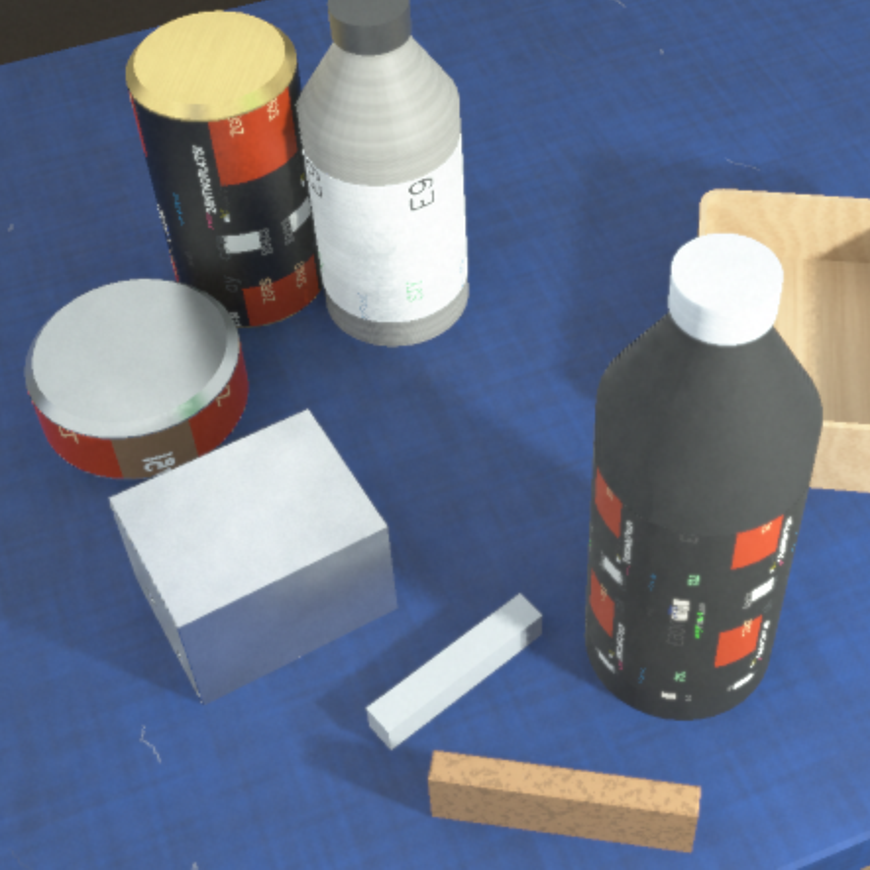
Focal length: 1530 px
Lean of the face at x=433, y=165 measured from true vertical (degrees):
0°
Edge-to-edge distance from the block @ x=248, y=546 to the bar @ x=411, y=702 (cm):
3 cm
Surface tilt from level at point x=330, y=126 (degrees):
59°
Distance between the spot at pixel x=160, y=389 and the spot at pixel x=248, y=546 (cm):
10 cm
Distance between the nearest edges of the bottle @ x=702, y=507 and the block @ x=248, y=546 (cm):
7 cm
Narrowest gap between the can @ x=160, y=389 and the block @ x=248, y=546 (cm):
4 cm
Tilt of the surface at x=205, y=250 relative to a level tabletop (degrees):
90°
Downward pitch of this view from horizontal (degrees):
51°
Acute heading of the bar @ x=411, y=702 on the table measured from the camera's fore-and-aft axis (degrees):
54°
